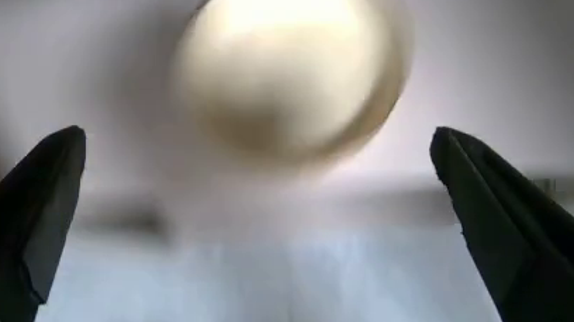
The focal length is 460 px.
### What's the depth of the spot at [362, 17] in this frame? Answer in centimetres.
31.5 centimetres

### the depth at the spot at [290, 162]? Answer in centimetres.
30.1 centimetres

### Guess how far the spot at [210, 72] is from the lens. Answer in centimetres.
32.2 centimetres

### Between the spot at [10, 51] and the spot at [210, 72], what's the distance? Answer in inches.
6.9 inches

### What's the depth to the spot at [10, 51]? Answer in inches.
13.7 inches

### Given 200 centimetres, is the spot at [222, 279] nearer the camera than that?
yes

